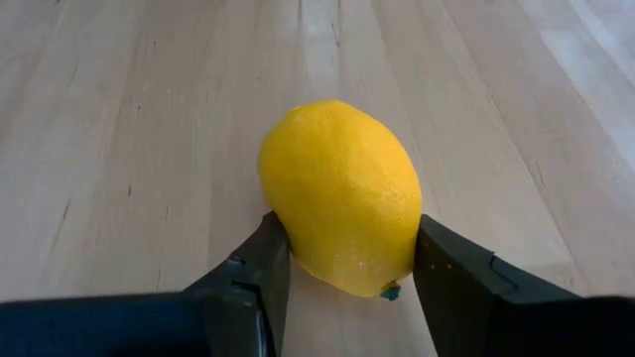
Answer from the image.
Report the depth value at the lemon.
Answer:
8.7 cm
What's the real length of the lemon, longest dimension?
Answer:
5.9 cm
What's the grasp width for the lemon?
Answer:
4.2 cm
